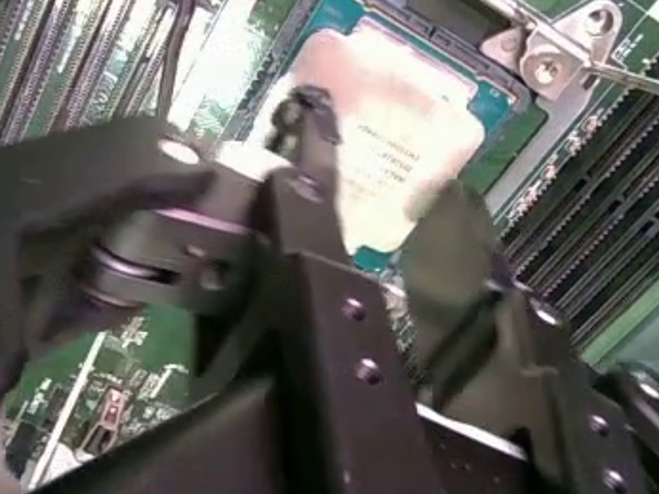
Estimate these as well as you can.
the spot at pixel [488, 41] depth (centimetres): 15.3
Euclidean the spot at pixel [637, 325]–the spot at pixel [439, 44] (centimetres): 9.3
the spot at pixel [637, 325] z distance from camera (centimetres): 19.4
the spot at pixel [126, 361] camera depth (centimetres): 20.7
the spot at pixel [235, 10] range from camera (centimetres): 15.2
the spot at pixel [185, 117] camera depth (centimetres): 16.4
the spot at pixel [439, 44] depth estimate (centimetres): 15.2
